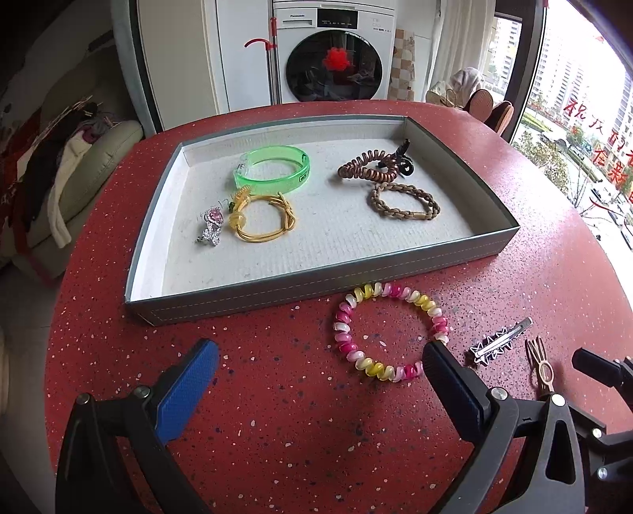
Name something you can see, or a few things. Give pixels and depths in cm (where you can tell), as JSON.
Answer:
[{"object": "braided band", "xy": [404, 201]}, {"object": "brown spiral tie", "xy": [368, 170]}, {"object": "yellow hair tie", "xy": [261, 221]}, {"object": "crystal brooch", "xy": [210, 227], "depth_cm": 17.0}, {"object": "grey tray", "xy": [317, 276], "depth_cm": 13.0}, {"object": "green bangle", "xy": [273, 168]}]

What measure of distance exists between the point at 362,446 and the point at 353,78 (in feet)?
4.552

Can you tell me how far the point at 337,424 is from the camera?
0.112 metres

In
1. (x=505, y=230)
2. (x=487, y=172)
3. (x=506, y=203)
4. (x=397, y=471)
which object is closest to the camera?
(x=397, y=471)

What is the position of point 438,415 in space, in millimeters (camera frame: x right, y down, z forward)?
(69, 84, 111)

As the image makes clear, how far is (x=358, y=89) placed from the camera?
101.6 cm

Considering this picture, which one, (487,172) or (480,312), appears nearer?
(480,312)

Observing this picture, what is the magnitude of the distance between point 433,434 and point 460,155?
1.123 ft

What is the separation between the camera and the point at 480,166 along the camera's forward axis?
0.269 metres

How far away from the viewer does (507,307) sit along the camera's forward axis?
0.149 m

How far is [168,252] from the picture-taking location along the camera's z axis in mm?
173

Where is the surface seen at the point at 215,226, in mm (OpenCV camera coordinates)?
(-79, -34, 174)

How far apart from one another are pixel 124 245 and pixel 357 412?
248 millimetres

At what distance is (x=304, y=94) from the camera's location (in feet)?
3.308

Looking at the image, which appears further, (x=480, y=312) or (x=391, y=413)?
(x=480, y=312)

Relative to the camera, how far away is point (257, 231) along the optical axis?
181mm

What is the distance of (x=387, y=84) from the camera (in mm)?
1012

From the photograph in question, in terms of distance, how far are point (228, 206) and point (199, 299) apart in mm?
108
